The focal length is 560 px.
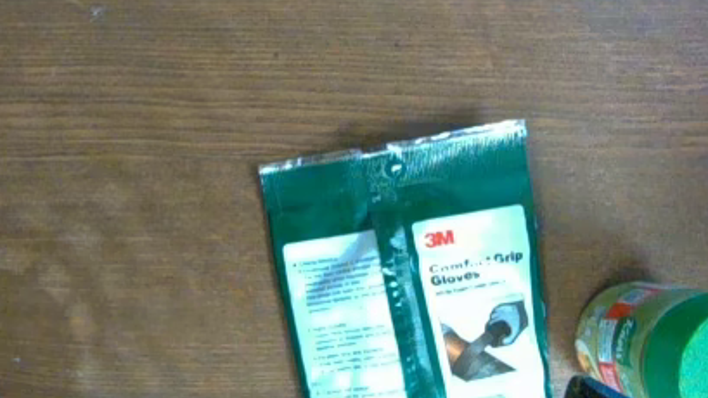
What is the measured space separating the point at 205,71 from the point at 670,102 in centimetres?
26.5

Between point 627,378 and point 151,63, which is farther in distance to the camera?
point 151,63

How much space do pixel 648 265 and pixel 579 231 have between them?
4.4 centimetres

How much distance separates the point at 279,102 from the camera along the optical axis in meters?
0.315

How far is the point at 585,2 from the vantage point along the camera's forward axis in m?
0.340

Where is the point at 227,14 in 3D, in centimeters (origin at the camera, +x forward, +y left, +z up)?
(31.4, 7.2, 10.4)

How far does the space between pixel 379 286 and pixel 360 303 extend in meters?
0.014

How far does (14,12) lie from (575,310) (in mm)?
358

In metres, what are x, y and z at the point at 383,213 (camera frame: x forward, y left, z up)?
(0.304, -0.015, -0.008)

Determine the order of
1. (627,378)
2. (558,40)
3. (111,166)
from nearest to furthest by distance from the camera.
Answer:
(627,378)
(111,166)
(558,40)

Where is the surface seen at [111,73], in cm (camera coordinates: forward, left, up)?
(30.4, 13.7, 7.1)

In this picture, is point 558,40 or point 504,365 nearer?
point 504,365

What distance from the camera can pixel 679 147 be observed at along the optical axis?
1.122 ft

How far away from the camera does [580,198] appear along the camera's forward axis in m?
0.333

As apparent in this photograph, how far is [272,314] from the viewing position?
0.307 metres

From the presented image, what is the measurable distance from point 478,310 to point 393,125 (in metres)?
0.110

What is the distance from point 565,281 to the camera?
0.329m

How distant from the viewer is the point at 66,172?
297 millimetres

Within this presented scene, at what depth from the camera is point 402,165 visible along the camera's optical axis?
0.306 m

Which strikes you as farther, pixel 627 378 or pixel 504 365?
pixel 504 365

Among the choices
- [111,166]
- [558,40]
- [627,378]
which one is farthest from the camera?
[558,40]

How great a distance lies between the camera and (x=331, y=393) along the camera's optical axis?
295mm

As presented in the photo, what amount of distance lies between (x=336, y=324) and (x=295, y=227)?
0.184 ft
